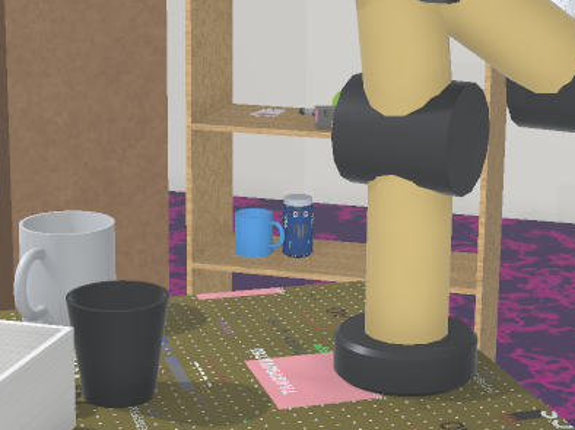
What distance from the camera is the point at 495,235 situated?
9.279 ft

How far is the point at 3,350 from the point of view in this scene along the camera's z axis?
98.4cm

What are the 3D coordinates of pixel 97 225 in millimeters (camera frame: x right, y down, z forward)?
(-170, 9, 1221)

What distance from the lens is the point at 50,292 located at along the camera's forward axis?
116.2 cm

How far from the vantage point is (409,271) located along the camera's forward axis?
40.86 inches

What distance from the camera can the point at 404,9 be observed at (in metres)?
0.96

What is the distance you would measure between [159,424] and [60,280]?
8.60 inches

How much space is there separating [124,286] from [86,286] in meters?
0.03

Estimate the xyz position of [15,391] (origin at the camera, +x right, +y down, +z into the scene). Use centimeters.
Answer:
(-17.6, 11.4, 89.1)

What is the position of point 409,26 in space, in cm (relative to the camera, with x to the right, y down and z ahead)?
(8.8, -13.7, 97.1)

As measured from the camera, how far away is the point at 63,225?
1227 mm

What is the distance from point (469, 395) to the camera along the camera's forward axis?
104.4cm

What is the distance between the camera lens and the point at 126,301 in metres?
1.06

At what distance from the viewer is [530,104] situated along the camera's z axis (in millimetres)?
1049
